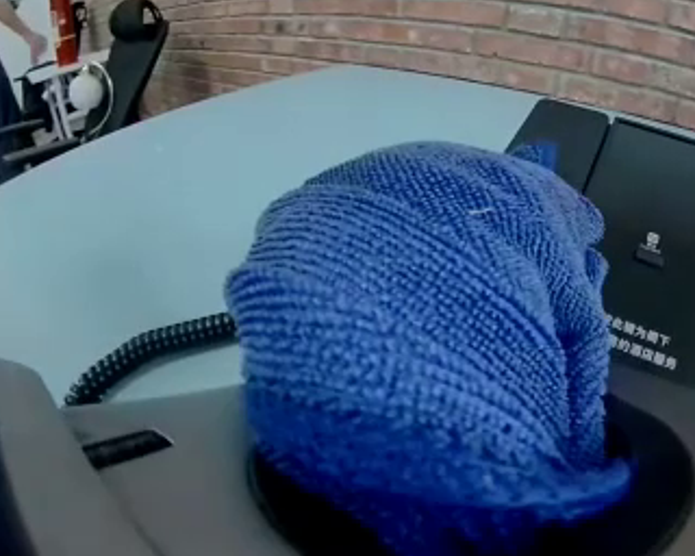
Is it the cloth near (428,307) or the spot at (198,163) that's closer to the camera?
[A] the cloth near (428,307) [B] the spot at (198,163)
A
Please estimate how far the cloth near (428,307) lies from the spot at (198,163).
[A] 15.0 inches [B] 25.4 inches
A
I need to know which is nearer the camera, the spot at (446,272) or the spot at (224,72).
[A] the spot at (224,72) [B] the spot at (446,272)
B
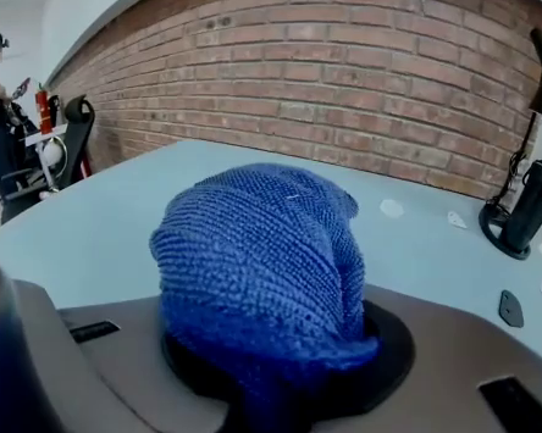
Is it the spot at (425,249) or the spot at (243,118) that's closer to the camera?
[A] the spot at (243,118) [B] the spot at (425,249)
B
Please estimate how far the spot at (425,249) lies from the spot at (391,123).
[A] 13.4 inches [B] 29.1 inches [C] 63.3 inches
A
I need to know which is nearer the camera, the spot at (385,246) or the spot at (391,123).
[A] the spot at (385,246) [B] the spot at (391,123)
A
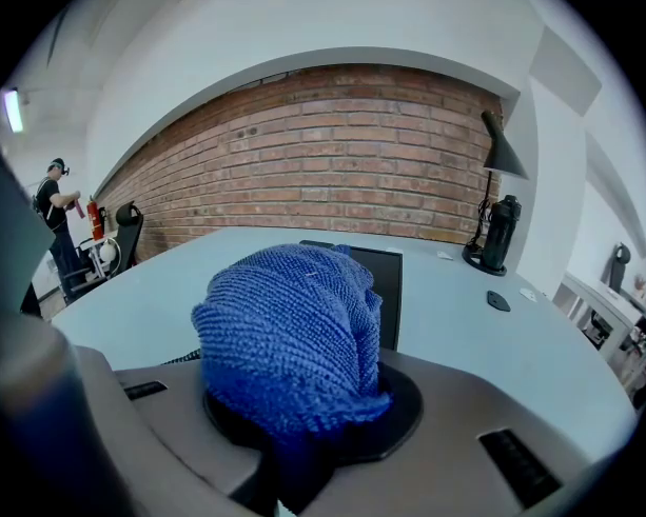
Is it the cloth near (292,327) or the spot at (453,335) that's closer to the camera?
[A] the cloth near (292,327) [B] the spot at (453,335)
A
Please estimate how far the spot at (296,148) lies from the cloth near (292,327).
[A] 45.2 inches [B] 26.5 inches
B
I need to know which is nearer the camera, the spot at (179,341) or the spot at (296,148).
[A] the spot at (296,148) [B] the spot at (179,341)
B
